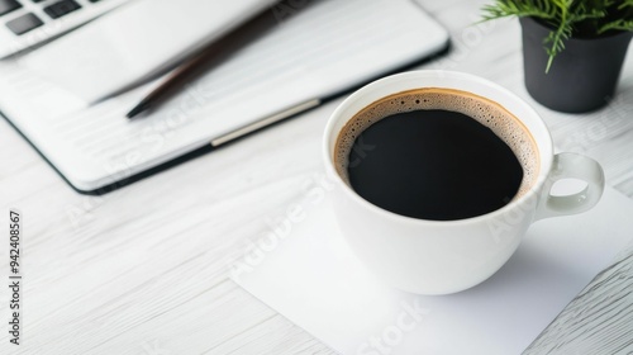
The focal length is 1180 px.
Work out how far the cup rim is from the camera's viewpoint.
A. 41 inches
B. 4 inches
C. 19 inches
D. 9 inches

C. 19 inches

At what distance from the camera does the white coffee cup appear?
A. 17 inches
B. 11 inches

A. 17 inches

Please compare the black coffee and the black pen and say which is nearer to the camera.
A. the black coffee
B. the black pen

A. the black coffee

